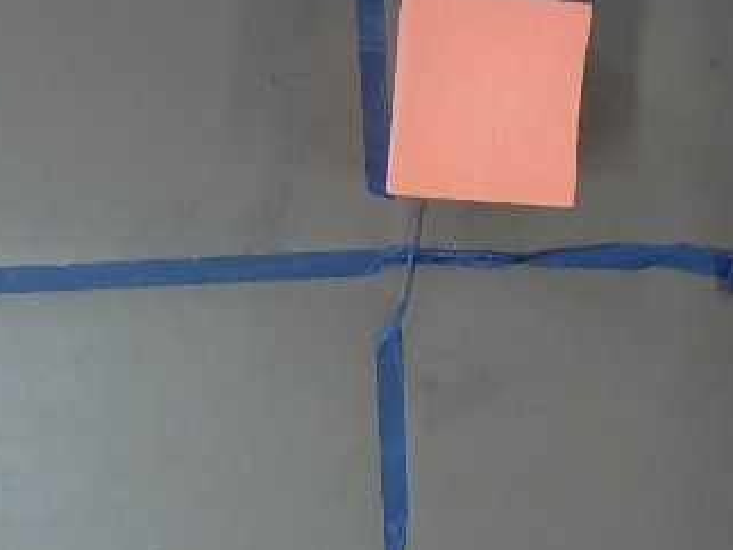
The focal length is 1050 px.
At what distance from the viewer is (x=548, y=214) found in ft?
1.284

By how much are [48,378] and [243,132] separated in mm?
117

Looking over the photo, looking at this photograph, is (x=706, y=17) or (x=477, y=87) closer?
(x=477, y=87)

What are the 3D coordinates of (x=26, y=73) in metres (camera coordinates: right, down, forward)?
(-0.121, -0.071, 0.386)

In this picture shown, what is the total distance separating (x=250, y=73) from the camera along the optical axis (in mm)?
386

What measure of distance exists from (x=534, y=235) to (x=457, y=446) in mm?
86

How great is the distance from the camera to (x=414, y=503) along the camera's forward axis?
0.404m

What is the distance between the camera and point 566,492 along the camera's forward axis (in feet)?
1.323

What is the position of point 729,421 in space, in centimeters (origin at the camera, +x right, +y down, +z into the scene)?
(14.1, 5.7, 39.9)

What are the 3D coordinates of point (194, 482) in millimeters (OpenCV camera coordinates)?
(-66, 80, 404)

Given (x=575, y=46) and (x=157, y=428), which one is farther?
(x=157, y=428)

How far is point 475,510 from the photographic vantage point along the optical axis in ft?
1.327

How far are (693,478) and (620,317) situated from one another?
71 millimetres

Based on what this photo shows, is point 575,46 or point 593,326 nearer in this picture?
point 575,46

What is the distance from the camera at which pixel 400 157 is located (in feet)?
1.080

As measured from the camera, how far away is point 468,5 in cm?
32.4

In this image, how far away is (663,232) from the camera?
0.391 metres

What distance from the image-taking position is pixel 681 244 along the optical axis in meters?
0.392

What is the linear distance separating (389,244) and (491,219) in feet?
0.128

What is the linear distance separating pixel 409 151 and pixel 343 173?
2.55 inches

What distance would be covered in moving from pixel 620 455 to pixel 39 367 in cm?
22.3
